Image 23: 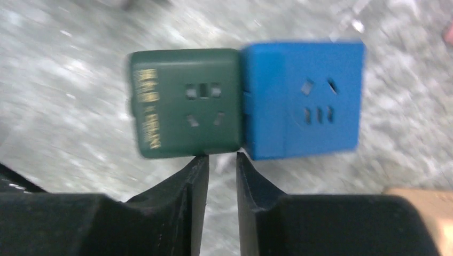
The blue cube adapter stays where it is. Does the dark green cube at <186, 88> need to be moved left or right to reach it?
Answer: right
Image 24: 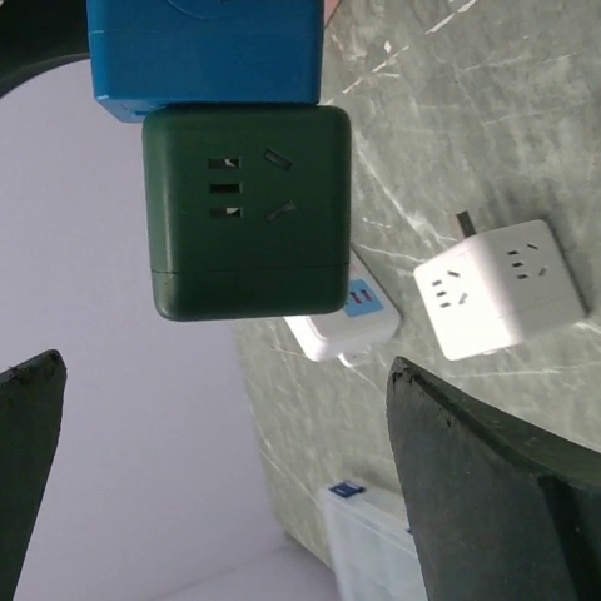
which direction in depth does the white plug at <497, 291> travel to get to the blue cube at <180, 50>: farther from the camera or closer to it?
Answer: closer
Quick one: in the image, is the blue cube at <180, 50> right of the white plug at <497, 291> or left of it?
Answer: left
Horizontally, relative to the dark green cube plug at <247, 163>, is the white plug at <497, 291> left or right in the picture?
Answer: right
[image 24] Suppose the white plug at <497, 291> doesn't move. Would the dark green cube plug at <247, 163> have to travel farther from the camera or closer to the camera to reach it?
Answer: farther
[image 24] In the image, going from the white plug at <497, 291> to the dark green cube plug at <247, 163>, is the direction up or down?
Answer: up
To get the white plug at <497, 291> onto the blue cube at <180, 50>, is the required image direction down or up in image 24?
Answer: up
